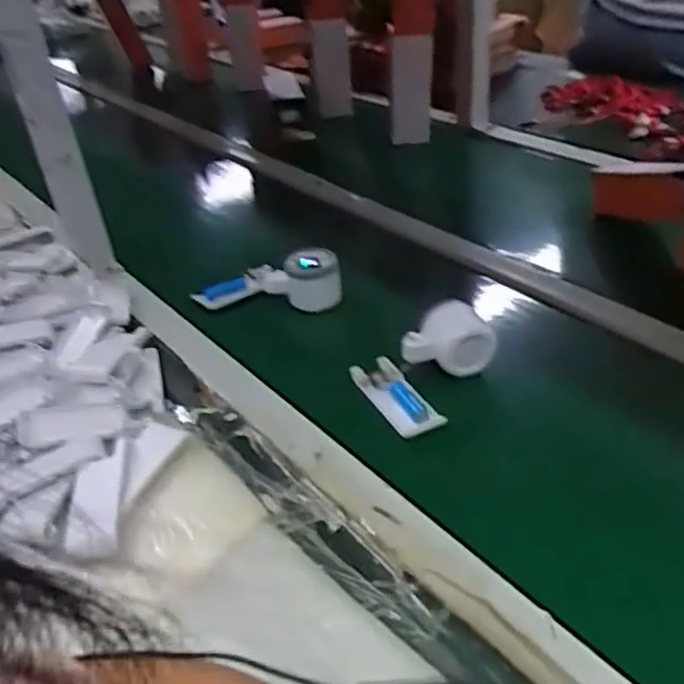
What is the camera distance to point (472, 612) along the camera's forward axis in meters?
0.44

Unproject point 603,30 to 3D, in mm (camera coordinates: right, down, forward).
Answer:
(499, -592, 1308)

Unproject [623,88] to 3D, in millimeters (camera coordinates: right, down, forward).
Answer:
(501, -450, 1220)

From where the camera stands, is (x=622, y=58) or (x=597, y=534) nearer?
(x=597, y=534)

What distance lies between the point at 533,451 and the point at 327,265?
1.010 ft

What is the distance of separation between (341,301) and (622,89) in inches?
31.09

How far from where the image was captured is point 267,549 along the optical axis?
0.49 meters

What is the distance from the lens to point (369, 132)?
1351mm

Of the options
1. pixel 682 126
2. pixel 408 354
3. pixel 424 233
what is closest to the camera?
pixel 408 354

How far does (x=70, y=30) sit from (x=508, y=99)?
1.46m

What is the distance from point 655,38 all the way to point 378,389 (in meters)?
1.04

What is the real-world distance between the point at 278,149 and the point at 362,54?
233mm

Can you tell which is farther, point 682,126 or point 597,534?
point 682,126

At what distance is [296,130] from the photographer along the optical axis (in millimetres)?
1263

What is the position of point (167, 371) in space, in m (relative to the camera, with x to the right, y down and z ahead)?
(-0.172, 0.029, 0.677)

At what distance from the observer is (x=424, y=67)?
1.15m

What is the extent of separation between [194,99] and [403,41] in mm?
547

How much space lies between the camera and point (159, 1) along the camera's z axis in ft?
6.45

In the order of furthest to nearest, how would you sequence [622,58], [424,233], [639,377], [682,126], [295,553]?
[622,58] → [682,126] → [424,233] → [639,377] → [295,553]

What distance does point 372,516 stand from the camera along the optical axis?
52.1cm

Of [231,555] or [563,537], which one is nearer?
[231,555]

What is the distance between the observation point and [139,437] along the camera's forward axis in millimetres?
586

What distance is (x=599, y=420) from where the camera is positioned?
0.73 metres
